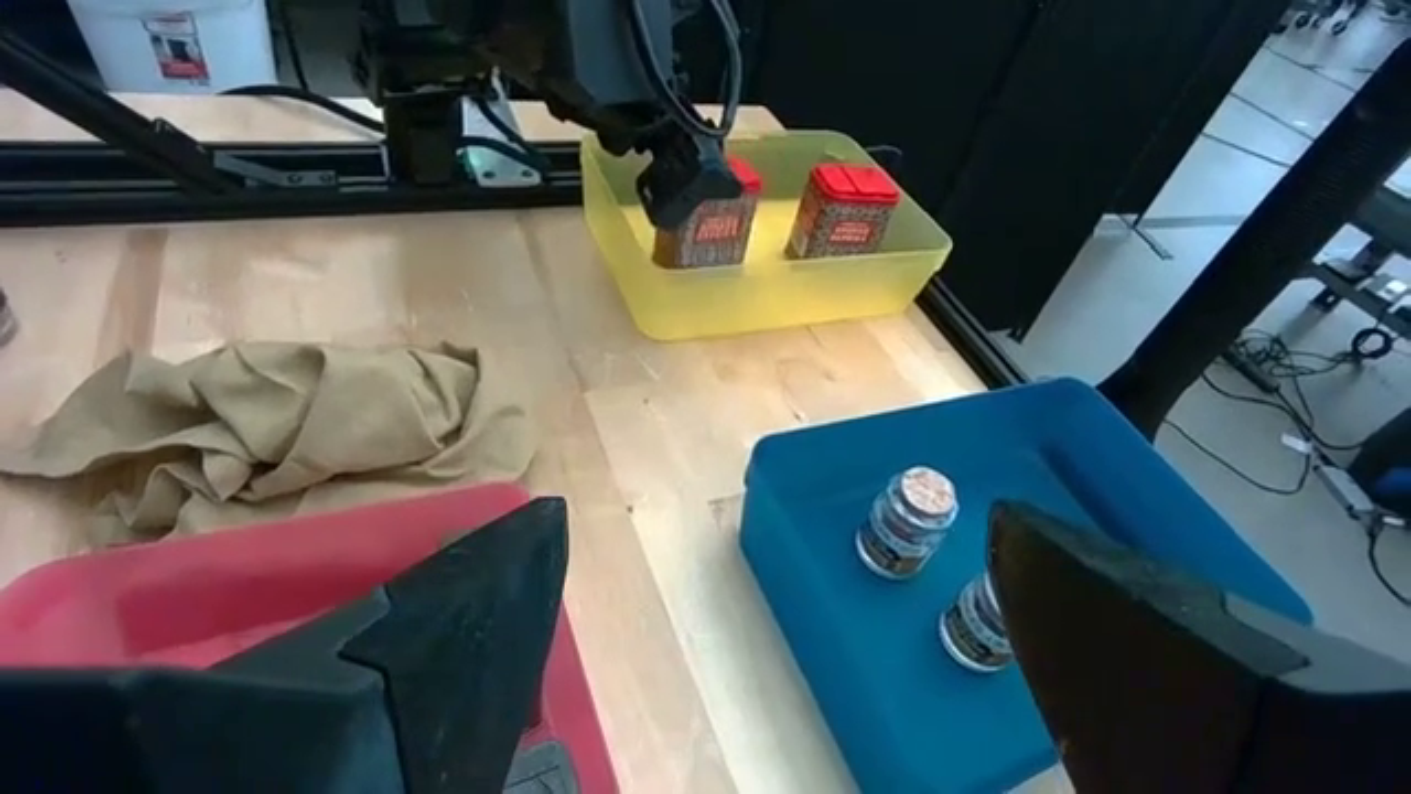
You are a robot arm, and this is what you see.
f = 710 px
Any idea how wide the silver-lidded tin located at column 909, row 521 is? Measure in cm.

About 4.0 cm, judging by the image.

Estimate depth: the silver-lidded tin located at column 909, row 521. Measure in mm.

I'd say 372 mm.

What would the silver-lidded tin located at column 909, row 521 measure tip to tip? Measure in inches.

Around 2.6 in long.

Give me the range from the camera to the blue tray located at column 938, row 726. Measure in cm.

About 34.8 cm from the camera.

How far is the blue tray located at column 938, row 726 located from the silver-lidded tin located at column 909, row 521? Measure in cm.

~10.0 cm

